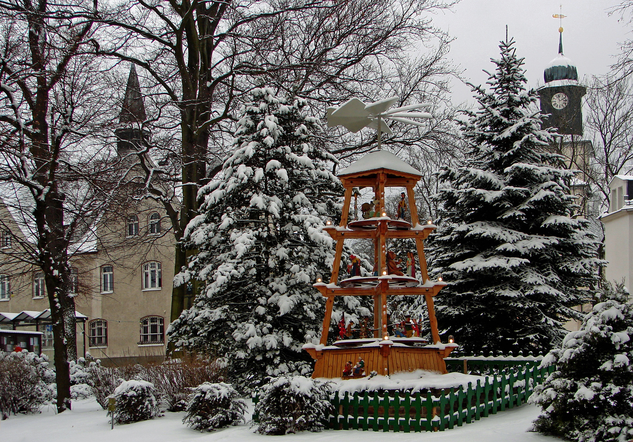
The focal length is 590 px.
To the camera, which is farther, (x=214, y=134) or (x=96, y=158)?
(x=214, y=134)

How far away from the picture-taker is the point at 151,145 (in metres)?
17.5

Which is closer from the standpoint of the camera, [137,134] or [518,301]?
[518,301]

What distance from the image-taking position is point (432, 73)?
1991cm

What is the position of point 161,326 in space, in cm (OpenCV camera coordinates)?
(-993, 675, 3747)

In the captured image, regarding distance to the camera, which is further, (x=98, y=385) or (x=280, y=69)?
(x=280, y=69)

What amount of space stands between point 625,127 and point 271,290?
21.8 metres

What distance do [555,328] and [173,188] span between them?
14.3m

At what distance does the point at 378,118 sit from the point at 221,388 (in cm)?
632

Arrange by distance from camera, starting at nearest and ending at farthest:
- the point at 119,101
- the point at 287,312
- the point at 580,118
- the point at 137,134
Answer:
1. the point at 287,312
2. the point at 119,101
3. the point at 137,134
4. the point at 580,118

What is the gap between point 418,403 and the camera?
9.41 m

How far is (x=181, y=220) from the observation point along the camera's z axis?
18750 mm

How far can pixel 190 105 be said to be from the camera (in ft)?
57.5

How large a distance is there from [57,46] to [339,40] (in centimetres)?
817

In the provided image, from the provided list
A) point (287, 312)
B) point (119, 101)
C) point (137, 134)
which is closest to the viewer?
point (287, 312)

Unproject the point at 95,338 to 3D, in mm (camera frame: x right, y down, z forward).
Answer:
(-14714, 7841, 38969)

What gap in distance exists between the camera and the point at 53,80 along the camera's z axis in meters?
13.5

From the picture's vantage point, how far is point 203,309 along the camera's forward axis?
48.2ft

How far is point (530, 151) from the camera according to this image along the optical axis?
53.7 feet

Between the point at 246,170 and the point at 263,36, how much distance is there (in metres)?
5.67

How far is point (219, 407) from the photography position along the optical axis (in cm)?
1017

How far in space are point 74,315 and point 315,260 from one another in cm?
820

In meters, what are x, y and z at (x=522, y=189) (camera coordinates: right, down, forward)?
(5.44, -0.83, 15.45)
